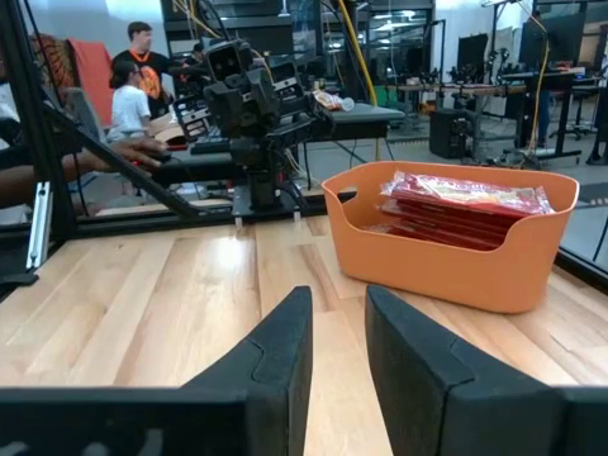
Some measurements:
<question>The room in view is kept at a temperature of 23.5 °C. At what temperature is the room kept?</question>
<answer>The room is kept at 23.5 °C.</answer>
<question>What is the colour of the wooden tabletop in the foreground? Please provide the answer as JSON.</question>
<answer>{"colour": "light brown"}</answer>
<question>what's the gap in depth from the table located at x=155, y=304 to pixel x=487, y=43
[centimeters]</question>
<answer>386 centimeters</answer>
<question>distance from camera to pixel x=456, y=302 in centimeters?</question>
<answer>45 centimeters</answer>
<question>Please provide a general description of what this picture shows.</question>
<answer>The picture shows a gripper's dark jaws above a light wooden tabletop that holds an orange container of red packages, with robotic equipment and people in a workshop behind it.</answer>
